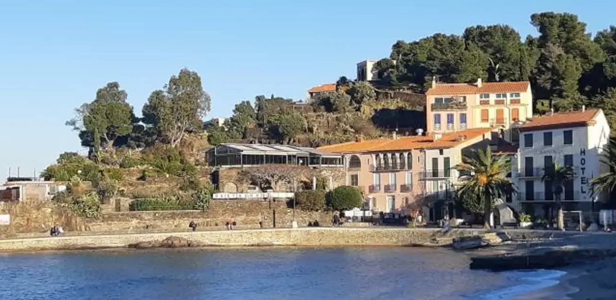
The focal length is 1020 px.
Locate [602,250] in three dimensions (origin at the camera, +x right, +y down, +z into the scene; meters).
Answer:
(16.21, 5.51, 55.65)

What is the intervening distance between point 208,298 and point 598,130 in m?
45.6

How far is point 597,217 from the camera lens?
74.5 meters

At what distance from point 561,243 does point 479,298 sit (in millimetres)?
29194

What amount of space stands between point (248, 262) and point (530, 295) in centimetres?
3323

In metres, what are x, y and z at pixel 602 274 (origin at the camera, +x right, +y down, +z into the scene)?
(12.41, 5.21, 42.58)

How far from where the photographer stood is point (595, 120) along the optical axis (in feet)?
252

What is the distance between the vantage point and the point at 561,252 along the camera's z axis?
5386 centimetres

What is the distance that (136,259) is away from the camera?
244 feet

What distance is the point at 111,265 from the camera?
219ft

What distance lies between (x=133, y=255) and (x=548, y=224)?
3195 cm

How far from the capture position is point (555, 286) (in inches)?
1547

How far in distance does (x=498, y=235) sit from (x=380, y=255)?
30.4ft

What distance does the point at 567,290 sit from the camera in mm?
37261

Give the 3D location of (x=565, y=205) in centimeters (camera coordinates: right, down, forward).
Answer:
(1997, 433, 7870)

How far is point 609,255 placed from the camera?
5400cm

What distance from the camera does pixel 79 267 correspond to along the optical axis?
6609cm
